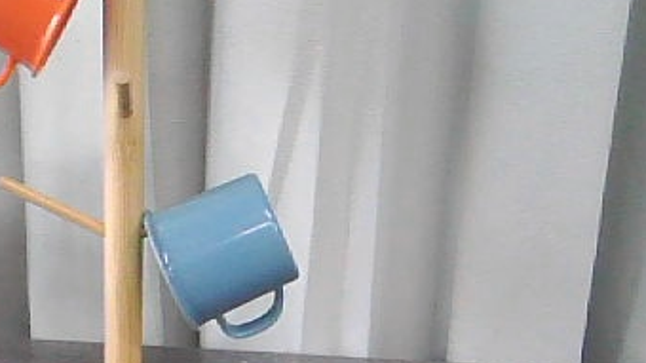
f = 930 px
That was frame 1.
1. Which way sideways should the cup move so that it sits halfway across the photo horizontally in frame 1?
Right
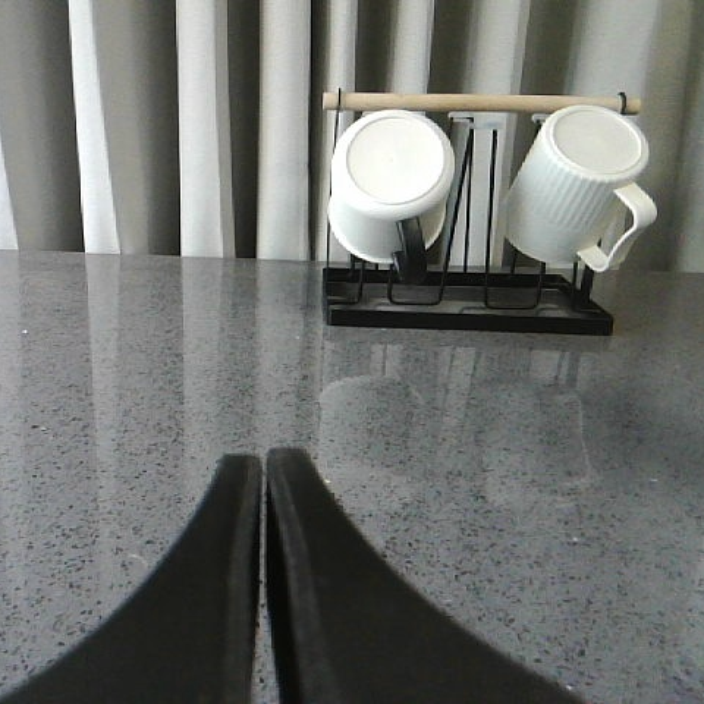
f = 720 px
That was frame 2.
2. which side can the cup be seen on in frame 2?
Right
